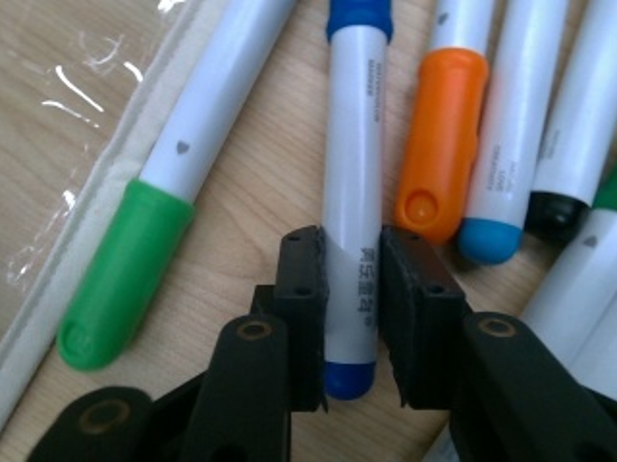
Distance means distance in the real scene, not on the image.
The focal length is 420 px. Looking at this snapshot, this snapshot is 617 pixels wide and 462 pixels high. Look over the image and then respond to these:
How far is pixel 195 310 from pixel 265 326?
52 mm

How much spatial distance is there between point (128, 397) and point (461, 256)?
8.7 cm

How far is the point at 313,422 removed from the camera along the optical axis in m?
0.110

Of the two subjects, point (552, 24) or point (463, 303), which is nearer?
point (463, 303)

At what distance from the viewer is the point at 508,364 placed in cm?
5.8

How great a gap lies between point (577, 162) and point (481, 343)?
6.4 centimetres

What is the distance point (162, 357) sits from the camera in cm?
11.2

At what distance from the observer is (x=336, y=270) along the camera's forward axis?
0.279 feet

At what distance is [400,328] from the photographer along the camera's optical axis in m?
0.076

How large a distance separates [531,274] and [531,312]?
0.046 ft

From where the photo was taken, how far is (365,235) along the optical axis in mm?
85

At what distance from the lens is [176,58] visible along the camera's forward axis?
11.0 centimetres

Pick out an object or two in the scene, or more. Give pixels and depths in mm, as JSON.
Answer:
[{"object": "blue-capped marker", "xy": [353, 174], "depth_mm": 85}, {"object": "green-capped marker", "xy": [157, 203], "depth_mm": 99}, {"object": "orange-capped marker", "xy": [440, 145], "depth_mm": 101}]

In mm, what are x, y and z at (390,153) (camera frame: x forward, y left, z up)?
(115, -23, 22)

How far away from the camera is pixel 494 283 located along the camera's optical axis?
0.112 meters

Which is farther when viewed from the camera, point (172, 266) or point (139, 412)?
point (172, 266)

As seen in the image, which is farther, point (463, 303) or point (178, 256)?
point (178, 256)

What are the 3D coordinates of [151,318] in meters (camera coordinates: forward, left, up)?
(0.113, 0.042, -0.024)
